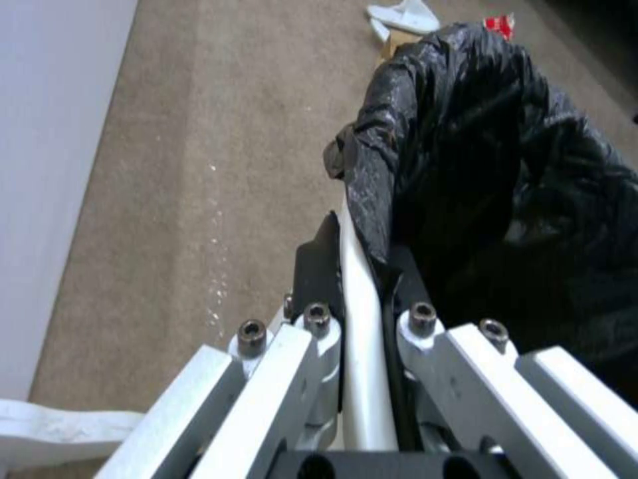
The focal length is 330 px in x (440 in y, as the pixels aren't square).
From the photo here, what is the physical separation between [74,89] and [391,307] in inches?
21.83

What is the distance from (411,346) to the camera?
85 mm

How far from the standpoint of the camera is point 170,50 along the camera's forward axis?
0.737 metres

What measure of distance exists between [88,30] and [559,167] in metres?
0.639

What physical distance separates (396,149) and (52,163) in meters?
0.465

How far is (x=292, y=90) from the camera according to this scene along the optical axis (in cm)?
76.4

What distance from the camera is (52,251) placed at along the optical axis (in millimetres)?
406

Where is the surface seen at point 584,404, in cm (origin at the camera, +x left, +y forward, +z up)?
(-5.2, 6.3, -2.4)

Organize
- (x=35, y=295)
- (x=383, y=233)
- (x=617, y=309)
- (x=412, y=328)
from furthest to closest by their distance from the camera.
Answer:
(x=35, y=295), (x=617, y=309), (x=383, y=233), (x=412, y=328)

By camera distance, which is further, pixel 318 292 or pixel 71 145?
pixel 71 145

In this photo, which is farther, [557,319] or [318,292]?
[557,319]

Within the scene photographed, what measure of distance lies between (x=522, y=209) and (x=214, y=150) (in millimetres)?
547

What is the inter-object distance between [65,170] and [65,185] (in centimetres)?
1.5

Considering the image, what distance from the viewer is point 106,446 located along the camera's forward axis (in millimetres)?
342

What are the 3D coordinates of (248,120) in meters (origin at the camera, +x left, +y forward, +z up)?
(0.147, 0.681, 0.187)

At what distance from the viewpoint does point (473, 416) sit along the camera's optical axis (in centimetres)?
6.8

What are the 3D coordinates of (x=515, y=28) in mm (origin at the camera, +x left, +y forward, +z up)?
(-770, 1260, 620)

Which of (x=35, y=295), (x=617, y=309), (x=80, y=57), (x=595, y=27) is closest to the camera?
(x=617, y=309)

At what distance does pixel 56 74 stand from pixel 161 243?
8.25 inches

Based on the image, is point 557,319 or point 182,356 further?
point 182,356

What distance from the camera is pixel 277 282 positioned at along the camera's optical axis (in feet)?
1.685

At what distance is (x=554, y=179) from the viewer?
185 millimetres

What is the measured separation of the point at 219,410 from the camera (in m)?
0.073
